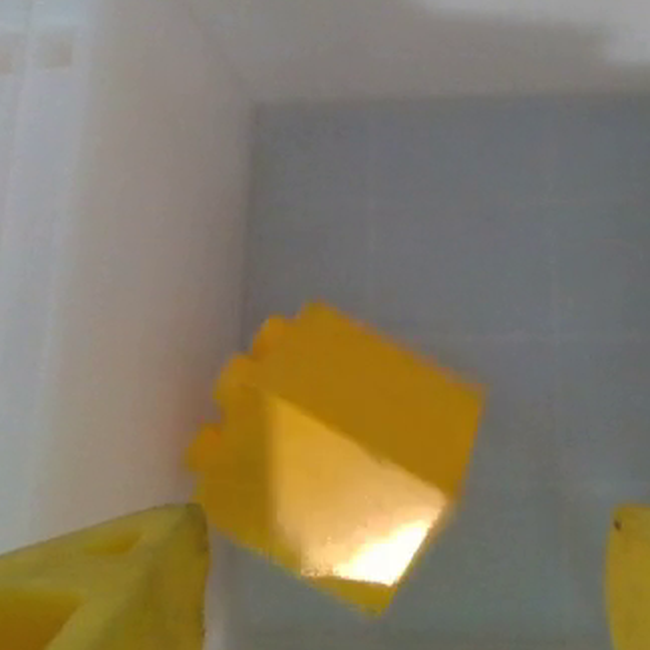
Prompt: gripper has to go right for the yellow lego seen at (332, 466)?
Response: no

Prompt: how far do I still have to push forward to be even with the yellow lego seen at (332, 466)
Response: 3.3 cm

